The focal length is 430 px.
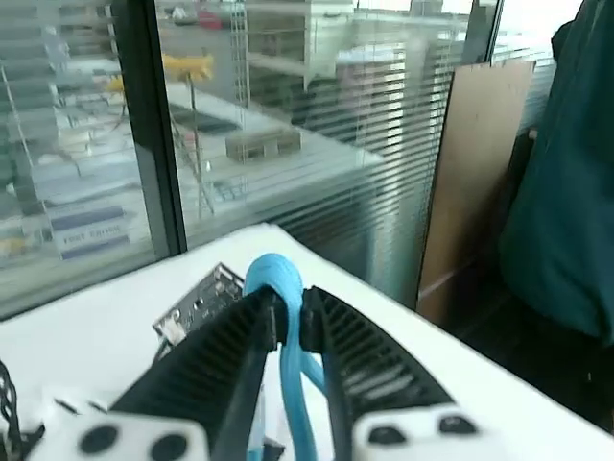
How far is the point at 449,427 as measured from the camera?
0.256ft

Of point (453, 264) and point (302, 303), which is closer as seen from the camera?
point (302, 303)

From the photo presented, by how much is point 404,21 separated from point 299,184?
38.9cm

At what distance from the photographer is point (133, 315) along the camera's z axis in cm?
58.0

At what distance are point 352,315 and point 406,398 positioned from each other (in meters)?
0.037

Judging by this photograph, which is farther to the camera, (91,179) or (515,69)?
(515,69)

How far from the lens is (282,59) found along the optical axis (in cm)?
73.2

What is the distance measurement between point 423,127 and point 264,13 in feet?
1.681

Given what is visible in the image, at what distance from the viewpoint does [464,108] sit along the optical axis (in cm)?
104.9

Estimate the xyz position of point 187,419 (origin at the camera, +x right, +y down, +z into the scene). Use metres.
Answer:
(-0.022, 0.037, 0.083)

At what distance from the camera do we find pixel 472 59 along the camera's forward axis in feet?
3.489

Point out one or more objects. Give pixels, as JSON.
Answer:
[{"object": "pouch", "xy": [271, 277]}]

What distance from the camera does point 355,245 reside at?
105.8 cm

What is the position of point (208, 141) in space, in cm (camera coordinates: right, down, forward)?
(-15.3, -13.5, 70.6)

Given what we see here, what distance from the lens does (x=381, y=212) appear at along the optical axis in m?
1.071

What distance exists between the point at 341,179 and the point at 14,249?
0.603 meters

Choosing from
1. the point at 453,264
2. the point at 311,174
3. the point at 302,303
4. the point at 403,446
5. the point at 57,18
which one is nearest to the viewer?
the point at 403,446

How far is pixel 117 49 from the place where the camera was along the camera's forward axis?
57.9 centimetres
